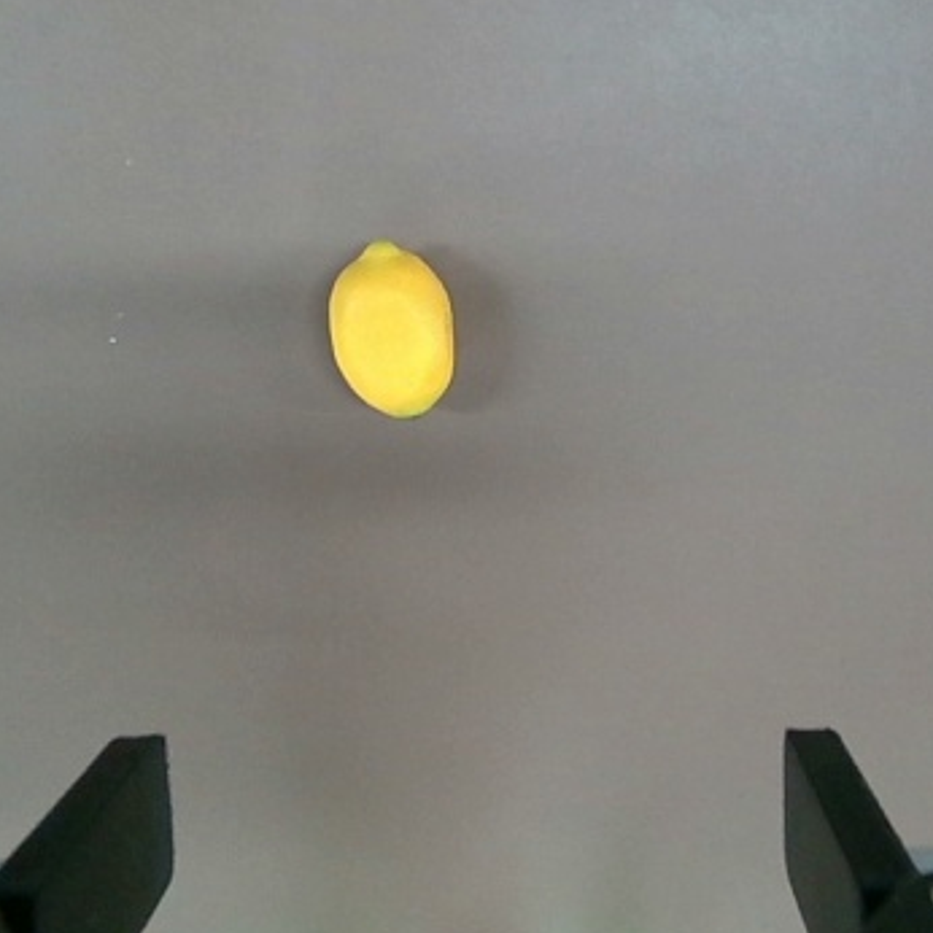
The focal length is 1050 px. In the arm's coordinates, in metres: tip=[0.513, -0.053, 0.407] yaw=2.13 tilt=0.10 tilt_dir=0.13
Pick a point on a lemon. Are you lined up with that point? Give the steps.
Lemon: at (392, 327)
Spot straight below the gripper: (550, 324)
Error right in the picture: about -0.077 m
Error up in the picture: about 0.008 m
Picture right, in the arm's axes = (cos(yaw), sin(yaw)) = (cos(2.13), sin(2.13)) = (-0.531, 0.848)
Picture up, in the arm's axes = (-sin(yaw), cos(yaw)) = (-0.848, -0.531)
Move = error right * picture right + error up * picture up = -0.077 * (-0.531, 0.848) + 0.008 * (-0.848, -0.531) = (0.034, -0.070) m
New position = tip + move = (0.513, -0.053) + (0.034, -0.070) = (0.547, -0.123) m
Length of the move = sqrt(0.034^2 + (-0.070)^2) = 0.078 m
Lined up (within 0.02 m)? 0.078 >= 0.02, so no
